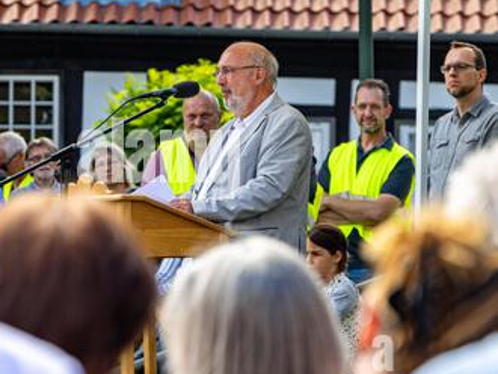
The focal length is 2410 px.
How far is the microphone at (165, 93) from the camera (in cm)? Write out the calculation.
Edges: (136, 98), (199, 84)
True size across the view ≈ 27.7 cm
Apparent size = √((199 − 136)² + (98 − 84)²) = 65 px
Distance from the camera = focal length × true size ÷ apparent size = 2410 × 27.7 ÷ 65 = 1027.0 cm
